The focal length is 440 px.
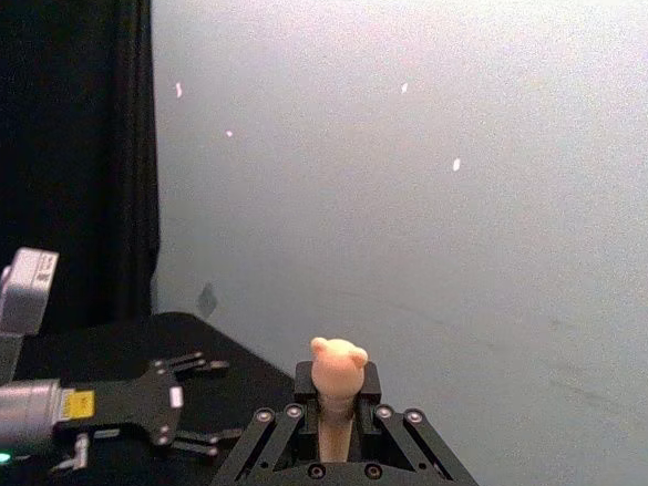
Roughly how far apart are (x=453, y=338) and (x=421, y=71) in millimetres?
309

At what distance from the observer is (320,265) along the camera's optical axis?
640 millimetres

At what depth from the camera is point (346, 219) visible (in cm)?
59.8

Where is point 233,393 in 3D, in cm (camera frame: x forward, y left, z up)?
(64.0, 13.4, -22.1)

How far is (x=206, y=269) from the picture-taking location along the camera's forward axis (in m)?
0.852

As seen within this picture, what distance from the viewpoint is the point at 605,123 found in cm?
38.3

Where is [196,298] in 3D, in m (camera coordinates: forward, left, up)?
(0.889, 0.261, -0.113)

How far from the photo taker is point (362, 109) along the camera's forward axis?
0.560 metres

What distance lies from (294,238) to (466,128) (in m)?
0.309

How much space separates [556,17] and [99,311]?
0.980m

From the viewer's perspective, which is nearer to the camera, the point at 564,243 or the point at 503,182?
the point at 564,243

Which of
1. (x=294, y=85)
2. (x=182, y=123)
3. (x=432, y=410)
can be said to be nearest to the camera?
(x=432, y=410)

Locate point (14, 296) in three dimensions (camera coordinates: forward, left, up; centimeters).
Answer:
(25.2, 18.3, -3.1)

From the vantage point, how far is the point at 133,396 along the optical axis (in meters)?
0.372

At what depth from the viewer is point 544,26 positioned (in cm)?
40.6

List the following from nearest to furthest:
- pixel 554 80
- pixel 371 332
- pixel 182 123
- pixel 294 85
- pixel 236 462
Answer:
pixel 236 462, pixel 554 80, pixel 371 332, pixel 294 85, pixel 182 123

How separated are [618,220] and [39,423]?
50.5cm

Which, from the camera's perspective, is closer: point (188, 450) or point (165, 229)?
point (188, 450)

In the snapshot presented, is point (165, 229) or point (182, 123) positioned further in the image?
point (165, 229)

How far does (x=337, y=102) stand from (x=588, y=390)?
43.8 centimetres

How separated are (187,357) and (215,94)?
1.687 ft

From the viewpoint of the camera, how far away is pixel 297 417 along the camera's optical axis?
0.427 feet

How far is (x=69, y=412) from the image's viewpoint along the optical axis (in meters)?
0.344
